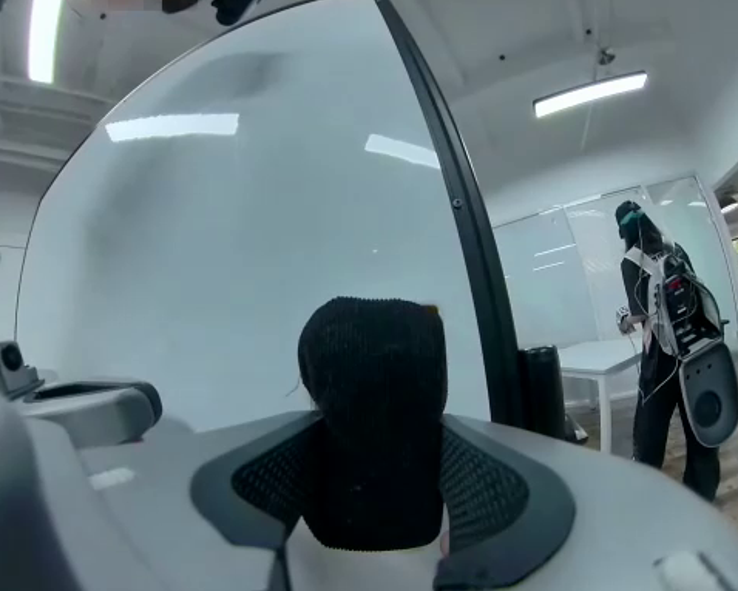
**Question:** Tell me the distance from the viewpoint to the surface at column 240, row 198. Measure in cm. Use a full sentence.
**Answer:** The surface at column 240, row 198 appears at a camera distance of 16 cm.

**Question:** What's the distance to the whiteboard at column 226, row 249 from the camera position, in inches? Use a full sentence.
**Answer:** The depth of the whiteboard at column 226, row 249 is 6 in.

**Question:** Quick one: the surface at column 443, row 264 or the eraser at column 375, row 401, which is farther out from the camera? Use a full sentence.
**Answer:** Of the eraser at column 375, row 401 and the surface at column 443, row 264, the more remote from the camera is the surface at column 443, row 264.

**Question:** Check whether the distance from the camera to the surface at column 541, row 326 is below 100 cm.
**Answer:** no

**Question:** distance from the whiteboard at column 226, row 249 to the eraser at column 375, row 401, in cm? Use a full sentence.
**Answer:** The Euclidean distance from the whiteboard at column 226, row 249 to the eraser at column 375, row 401 measures 15 cm.

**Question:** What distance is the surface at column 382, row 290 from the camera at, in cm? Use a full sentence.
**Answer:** From the viewpoint of this photo, the surface at column 382, row 290 is 14 cm away.

